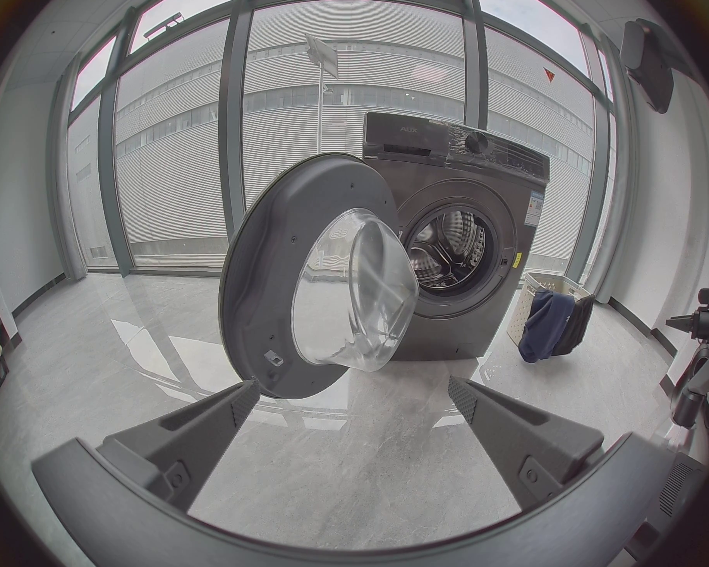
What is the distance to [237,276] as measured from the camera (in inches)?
7.51

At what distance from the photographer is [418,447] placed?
48.6 cm

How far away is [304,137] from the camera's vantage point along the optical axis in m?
1.022

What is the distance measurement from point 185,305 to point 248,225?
49.98 inches

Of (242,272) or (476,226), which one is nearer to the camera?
(242,272)

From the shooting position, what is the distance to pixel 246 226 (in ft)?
0.605

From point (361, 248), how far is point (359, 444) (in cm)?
57.2

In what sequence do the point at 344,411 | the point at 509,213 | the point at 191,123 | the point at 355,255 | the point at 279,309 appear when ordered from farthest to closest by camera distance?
the point at 191,123 → the point at 344,411 → the point at 509,213 → the point at 355,255 → the point at 279,309

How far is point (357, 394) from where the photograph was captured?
658 mm

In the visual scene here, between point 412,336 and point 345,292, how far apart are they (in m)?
0.553

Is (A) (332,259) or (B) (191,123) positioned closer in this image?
(A) (332,259)

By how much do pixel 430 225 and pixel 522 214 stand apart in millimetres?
360

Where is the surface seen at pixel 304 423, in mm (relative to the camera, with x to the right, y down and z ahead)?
(-154, 442, 544)

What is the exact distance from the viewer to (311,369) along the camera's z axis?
0.324 m

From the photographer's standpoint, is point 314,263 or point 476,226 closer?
point 314,263

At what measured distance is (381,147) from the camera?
1.430 feet

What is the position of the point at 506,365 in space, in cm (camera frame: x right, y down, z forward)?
(69.7, 37.8, 75.4)

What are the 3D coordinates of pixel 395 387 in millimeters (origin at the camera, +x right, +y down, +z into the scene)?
(151, 384, 687)

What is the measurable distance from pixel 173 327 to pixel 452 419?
1.347 metres

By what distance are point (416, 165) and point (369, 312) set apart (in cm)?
41.1

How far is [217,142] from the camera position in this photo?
94.3 cm

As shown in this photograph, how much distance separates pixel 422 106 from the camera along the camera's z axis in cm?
92.0

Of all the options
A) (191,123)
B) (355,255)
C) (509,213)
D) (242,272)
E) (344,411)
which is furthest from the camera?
(191,123)
